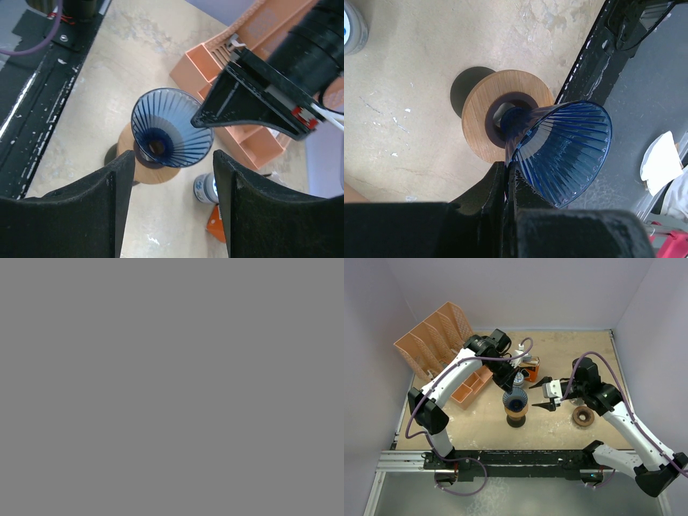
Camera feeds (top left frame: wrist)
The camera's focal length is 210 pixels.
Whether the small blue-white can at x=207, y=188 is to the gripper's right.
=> Yep.
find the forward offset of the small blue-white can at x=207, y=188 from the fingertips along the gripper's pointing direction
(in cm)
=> 9.5
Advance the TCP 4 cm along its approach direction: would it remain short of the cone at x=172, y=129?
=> Yep.
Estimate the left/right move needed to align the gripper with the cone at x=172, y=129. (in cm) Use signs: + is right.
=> -0.3
